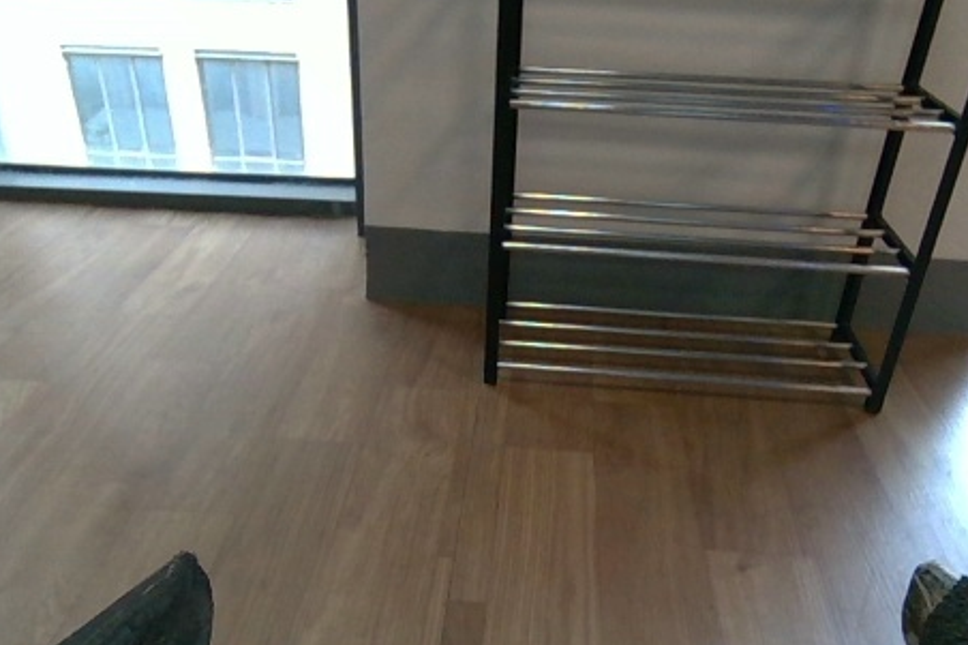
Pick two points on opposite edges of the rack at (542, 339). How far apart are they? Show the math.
Real size ~ 50.6 cm
Opposite edges: (496, 126), (967, 146)
Size in pixels = sqrt((967 - 496)**2 + (146 - 126)**2) = 471 px
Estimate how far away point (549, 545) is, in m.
0.843
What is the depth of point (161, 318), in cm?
124.3
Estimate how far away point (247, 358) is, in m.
1.148
